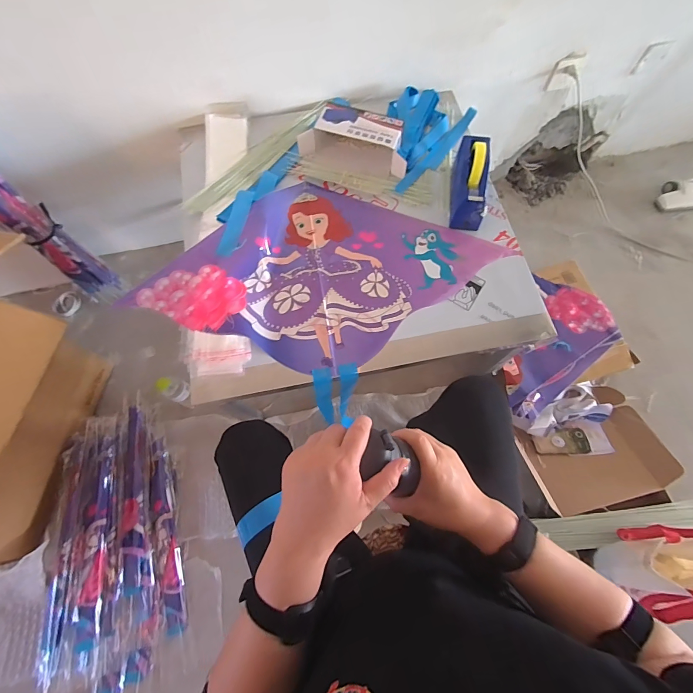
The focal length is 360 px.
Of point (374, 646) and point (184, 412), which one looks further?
point (184, 412)

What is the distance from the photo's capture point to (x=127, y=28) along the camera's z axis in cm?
101.7

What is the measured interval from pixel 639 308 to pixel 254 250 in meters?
1.244

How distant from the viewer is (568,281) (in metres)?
1.144

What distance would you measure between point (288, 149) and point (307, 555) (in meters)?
0.932

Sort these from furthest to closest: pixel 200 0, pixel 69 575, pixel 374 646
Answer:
1. pixel 200 0
2. pixel 69 575
3. pixel 374 646

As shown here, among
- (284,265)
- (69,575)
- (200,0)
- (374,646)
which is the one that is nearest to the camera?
(374,646)

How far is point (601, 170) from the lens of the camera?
4.636 ft

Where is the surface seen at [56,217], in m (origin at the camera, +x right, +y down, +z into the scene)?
(-0.918, -0.410, 1.127)

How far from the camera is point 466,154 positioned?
0.820 metres

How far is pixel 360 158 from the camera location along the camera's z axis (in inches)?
36.38

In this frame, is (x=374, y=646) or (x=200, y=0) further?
(x=200, y=0)

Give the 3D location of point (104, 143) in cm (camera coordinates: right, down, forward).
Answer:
(-76.9, -64.6, 113.2)

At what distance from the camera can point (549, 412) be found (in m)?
1.076

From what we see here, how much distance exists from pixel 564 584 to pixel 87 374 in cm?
121.1

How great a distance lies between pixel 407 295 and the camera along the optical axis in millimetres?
800

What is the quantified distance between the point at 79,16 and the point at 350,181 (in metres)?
0.868

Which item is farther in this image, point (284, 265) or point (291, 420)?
point (291, 420)

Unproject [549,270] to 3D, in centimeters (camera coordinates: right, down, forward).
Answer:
(67.3, -25.2, 117.8)

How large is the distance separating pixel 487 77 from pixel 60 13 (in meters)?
1.169

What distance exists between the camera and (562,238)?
4.349ft

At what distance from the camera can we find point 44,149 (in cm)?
104.2

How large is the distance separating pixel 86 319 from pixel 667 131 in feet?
7.260
